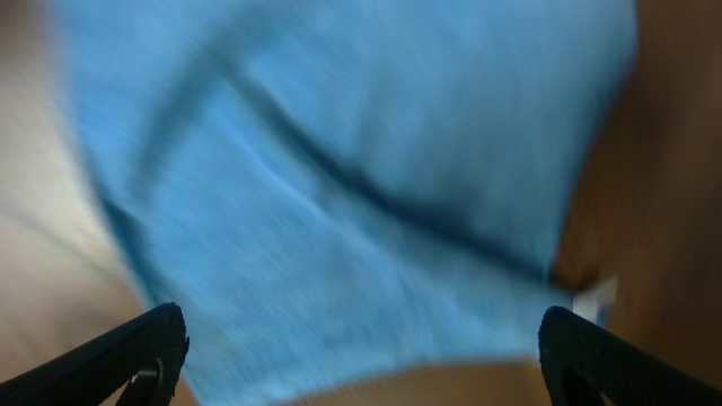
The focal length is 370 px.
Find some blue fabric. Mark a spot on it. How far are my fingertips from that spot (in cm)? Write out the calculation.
Where the fingertips would meet: at (357, 335), depth: about 9.5 cm
Blue fabric: at (334, 144), depth: about 20.8 cm
Ahead = object depth - fingertip depth = 20.8 - 9.5 = 11.3 cm
Right of the fingertips: about -1.3 cm
Down from the fingertips: about -6.7 cm
Distance = sqrt(ahead^2 + right^2 + down^2) = sqrt(11.3^2 + (-1.3)^2 + (-6.7)^2) = 13.2 cm
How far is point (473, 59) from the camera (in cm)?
20.1
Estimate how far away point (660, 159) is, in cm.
22.2
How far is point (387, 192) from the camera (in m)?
0.22
